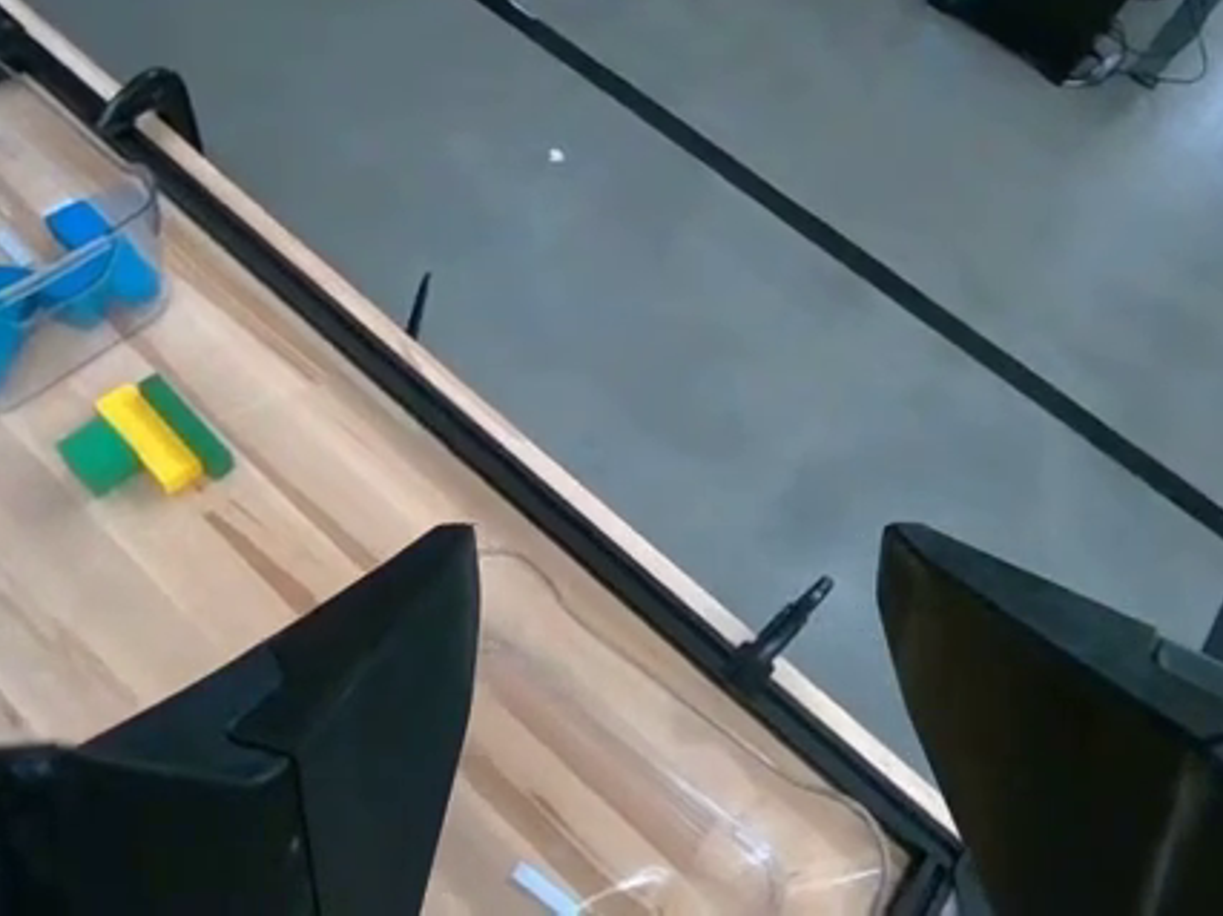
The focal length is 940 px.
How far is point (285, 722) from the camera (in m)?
0.06
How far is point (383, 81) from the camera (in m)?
2.11
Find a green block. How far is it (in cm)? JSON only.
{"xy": [205, 443], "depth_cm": 57.2}
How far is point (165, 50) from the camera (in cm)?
204.7
